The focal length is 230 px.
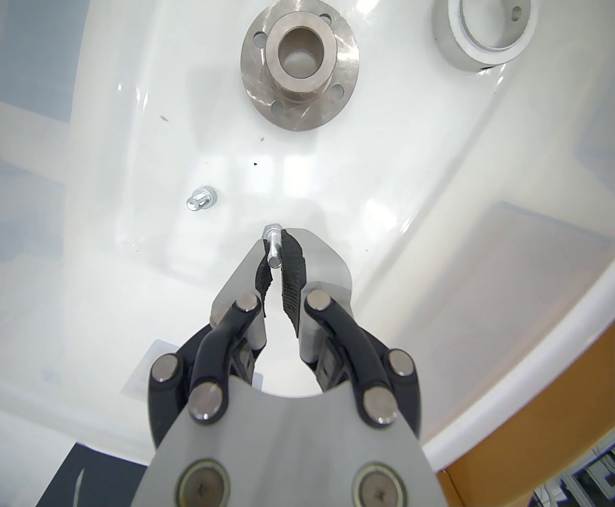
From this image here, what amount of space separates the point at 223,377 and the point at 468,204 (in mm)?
166

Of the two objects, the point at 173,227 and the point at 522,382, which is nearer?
the point at 522,382

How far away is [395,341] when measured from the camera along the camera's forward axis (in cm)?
18.8

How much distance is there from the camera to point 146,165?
13.1cm

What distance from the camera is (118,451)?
0.854ft

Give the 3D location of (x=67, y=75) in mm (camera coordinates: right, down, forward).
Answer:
(-119, -91, 111)

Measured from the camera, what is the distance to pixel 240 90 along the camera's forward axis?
0.381 feet

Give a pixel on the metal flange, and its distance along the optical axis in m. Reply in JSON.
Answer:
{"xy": [298, 62], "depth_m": 0.108}

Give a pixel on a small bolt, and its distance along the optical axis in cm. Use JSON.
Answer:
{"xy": [273, 249], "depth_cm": 12.3}

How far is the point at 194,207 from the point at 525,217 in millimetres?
184

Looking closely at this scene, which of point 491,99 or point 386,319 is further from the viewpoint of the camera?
point 386,319

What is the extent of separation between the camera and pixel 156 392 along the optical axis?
0.207 ft

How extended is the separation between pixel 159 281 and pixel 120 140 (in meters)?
0.09

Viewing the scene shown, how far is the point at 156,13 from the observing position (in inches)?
4.00

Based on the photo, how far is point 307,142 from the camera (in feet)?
0.41

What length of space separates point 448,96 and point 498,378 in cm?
13.5

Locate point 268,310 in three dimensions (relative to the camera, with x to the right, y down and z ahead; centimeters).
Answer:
(-2.1, 4.8, 17.5)

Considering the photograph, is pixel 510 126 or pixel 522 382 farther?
pixel 510 126

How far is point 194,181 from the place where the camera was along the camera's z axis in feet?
0.44

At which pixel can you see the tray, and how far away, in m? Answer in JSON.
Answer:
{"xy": [433, 201], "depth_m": 0.141}
